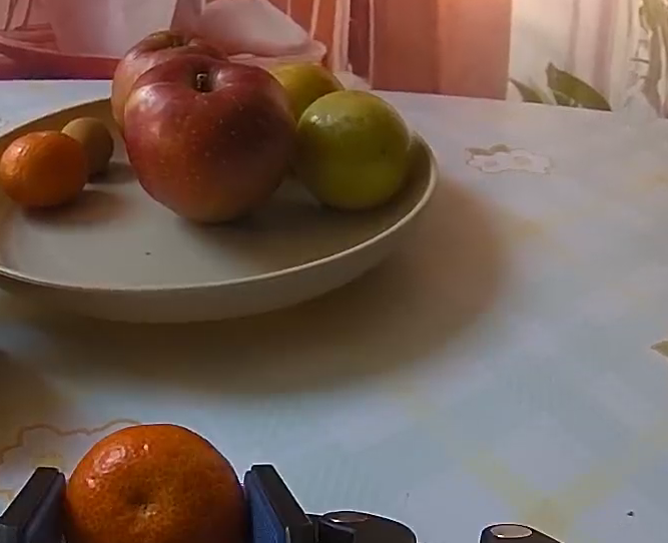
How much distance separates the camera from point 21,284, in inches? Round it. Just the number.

8

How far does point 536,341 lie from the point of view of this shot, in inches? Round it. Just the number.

9

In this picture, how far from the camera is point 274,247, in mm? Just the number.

275

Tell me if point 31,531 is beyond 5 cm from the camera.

Yes

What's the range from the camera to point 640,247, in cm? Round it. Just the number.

29

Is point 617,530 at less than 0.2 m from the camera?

Yes

